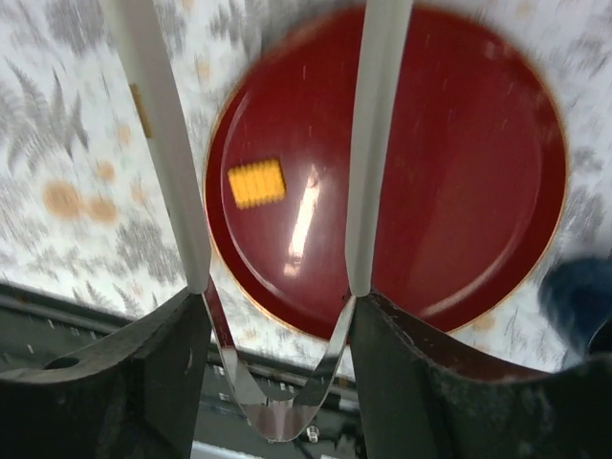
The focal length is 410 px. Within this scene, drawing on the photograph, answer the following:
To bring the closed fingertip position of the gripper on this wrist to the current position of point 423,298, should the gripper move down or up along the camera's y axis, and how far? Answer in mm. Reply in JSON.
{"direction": "down", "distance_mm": 48}

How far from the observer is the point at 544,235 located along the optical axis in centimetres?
36.5

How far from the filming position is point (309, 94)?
1.132 ft

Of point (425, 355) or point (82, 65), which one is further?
point (82, 65)

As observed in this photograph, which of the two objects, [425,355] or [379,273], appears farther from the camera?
[379,273]

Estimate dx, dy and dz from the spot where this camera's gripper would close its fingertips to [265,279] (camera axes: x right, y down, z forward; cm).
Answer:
(-3.1, 3.0, 26.3)

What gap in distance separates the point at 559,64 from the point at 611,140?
0.262 ft

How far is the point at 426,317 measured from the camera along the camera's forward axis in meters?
0.415

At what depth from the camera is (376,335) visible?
101 mm

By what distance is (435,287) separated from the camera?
408mm

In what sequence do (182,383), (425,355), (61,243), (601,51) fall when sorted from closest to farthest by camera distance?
1. (425,355)
2. (182,383)
3. (601,51)
4. (61,243)

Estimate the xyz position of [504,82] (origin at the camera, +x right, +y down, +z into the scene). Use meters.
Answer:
(0.158, -0.117, 0.339)

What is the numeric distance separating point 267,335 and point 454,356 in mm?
381

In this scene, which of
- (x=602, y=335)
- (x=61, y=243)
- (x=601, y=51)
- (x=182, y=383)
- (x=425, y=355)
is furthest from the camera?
(x=61, y=243)

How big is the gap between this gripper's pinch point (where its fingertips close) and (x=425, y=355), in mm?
77

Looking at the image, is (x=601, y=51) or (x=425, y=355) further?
(x=601, y=51)

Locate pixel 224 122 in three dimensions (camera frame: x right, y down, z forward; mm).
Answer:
(-70, -90, 347)

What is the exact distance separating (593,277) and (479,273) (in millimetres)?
89

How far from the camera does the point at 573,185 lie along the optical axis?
37.2cm

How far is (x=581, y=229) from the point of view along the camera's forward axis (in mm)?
386

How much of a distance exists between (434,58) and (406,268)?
18.5cm

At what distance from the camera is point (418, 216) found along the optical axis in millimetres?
383

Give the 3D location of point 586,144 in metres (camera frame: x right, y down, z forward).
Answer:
(0.234, -0.071, 0.359)

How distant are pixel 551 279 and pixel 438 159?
0.160 m

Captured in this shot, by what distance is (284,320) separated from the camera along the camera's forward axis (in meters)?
0.407

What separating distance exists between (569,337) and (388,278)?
0.155 m

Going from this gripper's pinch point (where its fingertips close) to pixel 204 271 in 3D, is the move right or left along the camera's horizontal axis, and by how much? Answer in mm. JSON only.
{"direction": "left", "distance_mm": 21}
